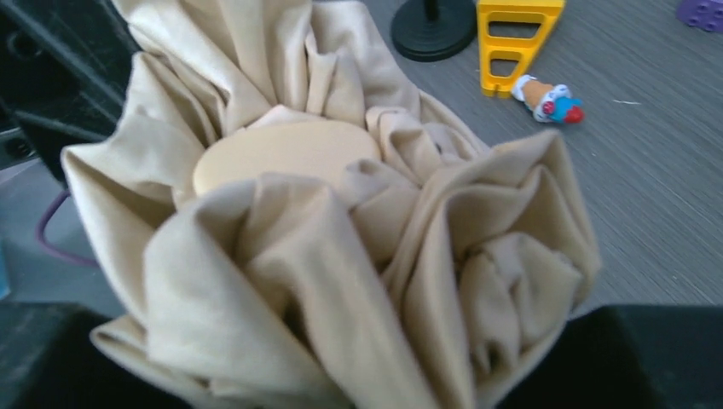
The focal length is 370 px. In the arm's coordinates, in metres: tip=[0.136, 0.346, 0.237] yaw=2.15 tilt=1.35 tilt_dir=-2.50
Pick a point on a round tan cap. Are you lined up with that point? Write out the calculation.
Round tan cap: pixel (286, 153)
Going straight down, the gripper lands at: (422, 325)
Error right in the image ≈ 0.006 m (measured parallel to the ground, though from here the point appears left of the landing spot)
Error up in the image ≈ -0.007 m (measured parallel to the ground, though from here the point appears above the landing spot)
Image right, in the arm's axes = (cos(yaw), sin(yaw)) = (cos(2.15), sin(2.15)) = (-0.547, 0.837)
Image up, in the arm's axes = (-sin(yaw), cos(yaw)) = (-0.837, -0.547)
Move = error right × image right + error up × image up = 0.006 × (-0.547, 0.837) + (-0.007) × (-0.837, -0.547) = (0.003, 0.009) m
New position = tip + move = (0.136, 0.346) + (0.003, 0.009) = (0.139, 0.355) m
Length of the move = √(0.003² + 0.009²) = 0.009 m
Lined up (within 0.02 m)? 0.009 < 0.02, so yes
